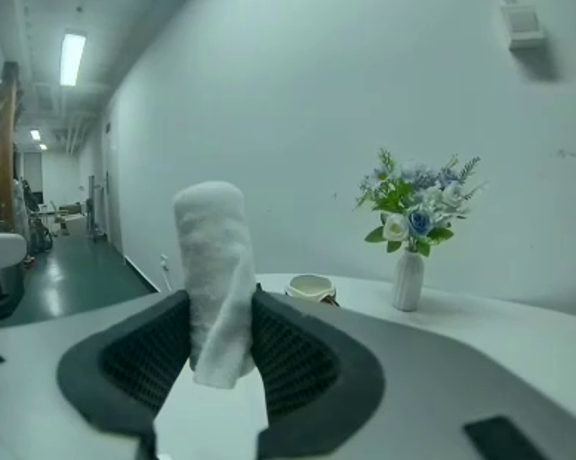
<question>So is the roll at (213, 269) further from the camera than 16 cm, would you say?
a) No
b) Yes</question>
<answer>a</answer>
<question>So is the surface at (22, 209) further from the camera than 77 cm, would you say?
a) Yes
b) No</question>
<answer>a</answer>
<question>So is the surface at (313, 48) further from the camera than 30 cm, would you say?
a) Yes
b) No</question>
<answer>a</answer>
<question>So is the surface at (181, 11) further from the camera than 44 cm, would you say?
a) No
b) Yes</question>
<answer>b</answer>
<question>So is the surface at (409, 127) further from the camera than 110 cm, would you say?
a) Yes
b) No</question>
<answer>b</answer>
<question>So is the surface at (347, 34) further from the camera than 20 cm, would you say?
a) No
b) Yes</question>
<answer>b</answer>
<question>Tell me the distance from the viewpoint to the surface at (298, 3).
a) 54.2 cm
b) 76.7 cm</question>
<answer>a</answer>
